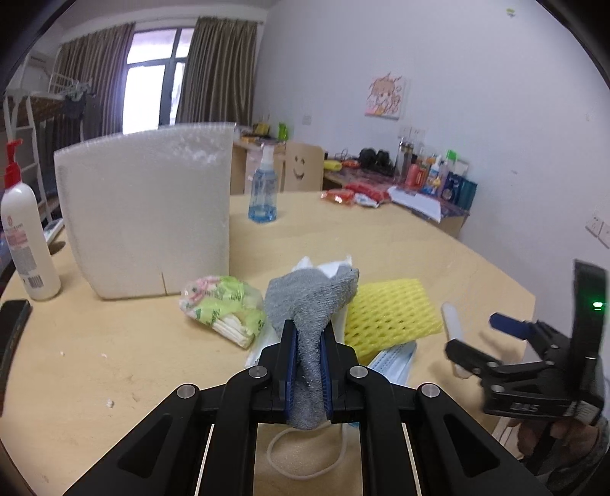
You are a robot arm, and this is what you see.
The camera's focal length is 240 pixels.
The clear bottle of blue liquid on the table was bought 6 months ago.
**How far are the grey sock located at (311,301) and point (363,99) from each other? Tell me briefly.**
It comes to 173.9 centimeters.

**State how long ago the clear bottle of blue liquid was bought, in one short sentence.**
It was bought 6 months ago.

**Tell me how far it is between the white foam box located at (145,218) and the blue spray bottle located at (263,191). Tell me briefly.**
The distance is about 23.2 centimeters.

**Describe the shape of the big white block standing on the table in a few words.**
Roughly rectangular with rounded corners

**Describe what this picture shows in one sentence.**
A black gripper holds a grey cloth over a light wooden table with a white block, bottles, a green patterned packet and a yellow textured sheet, in a room with curtains and a second gripper device at the right.

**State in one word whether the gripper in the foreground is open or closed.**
Closed

